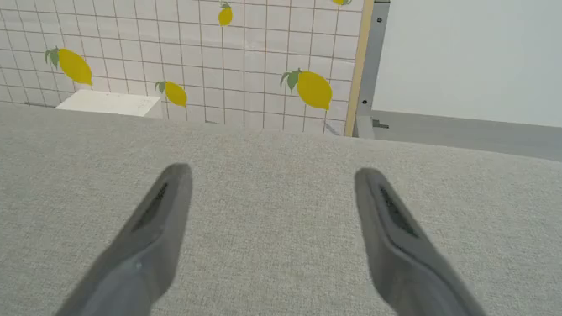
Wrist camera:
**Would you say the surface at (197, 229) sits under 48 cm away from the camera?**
Yes

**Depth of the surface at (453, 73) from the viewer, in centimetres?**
About 105.4 cm.

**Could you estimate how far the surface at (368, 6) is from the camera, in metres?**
I'd say 0.822 m.

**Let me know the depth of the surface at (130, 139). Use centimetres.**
42.5 cm or so.

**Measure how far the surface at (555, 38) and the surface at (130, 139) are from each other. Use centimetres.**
Roughly 100.4 cm.

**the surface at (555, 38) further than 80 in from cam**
No

